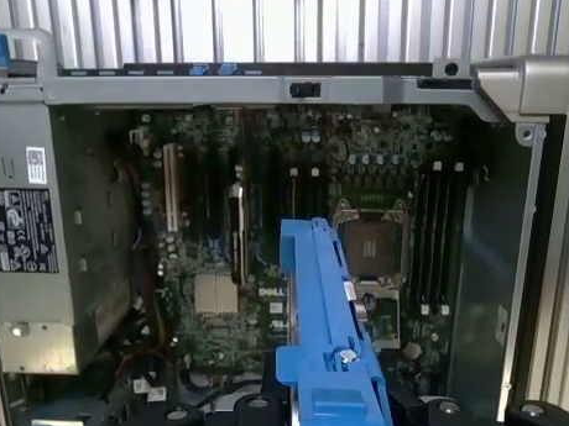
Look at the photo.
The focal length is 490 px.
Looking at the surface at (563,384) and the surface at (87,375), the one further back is the surface at (563,384).
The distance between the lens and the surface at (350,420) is 10.6 cm.
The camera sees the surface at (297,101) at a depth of 31.9 cm.
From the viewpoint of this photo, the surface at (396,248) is 49.5 cm away.
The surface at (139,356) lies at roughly 49.2 cm from the camera.
